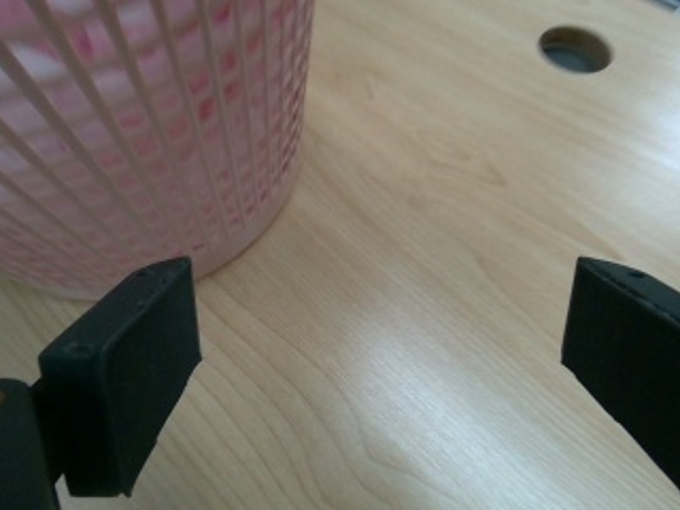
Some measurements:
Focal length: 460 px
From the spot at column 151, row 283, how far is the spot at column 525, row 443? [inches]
6.9

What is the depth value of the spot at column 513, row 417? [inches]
7.9

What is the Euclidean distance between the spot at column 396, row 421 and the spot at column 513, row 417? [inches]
2.0

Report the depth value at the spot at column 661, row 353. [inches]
2.8

